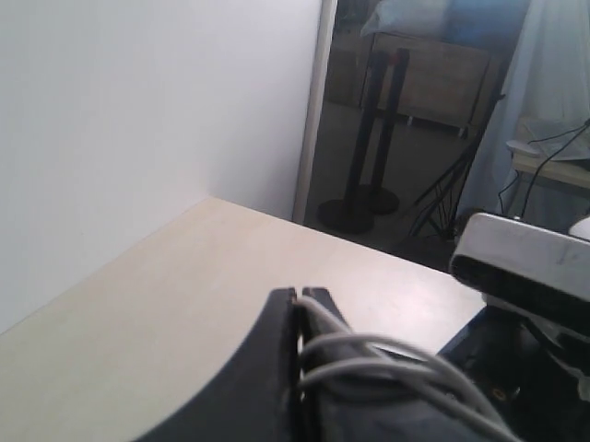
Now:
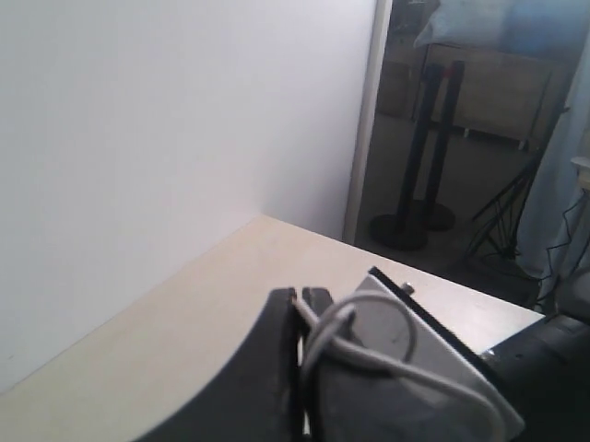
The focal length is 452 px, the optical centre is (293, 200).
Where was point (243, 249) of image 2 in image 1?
[192, 230]
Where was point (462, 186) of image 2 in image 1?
[406, 171]
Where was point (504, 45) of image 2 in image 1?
[445, 35]
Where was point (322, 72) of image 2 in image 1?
[270, 51]
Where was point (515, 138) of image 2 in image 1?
[456, 125]
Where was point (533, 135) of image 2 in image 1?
[471, 123]
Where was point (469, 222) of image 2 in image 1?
[413, 206]
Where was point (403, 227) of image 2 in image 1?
[351, 212]
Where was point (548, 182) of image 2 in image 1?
[484, 166]
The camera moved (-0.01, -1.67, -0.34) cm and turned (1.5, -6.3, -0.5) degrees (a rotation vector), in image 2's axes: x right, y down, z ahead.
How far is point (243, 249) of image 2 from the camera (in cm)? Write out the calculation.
In image 1: (192, 230)
Lens distortion: small
Without the rotation = (192, 230) rotated by (-1.5, 6.3, 0.5) degrees = (243, 241)
Disparity in y = 241 − 249 = -8 px, too small to triangulate
Depth ≈ 87.6 cm
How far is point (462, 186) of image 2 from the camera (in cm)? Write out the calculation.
In image 1: (406, 171)
Lens distortion: small
Without the rotation = (406, 171) rotated by (-1.5, 6.3, 0.5) degrees = (461, 183)
Disparity in y = 183 − 186 = -3 px, too small to triangulate
Depth ≈ 312.9 cm
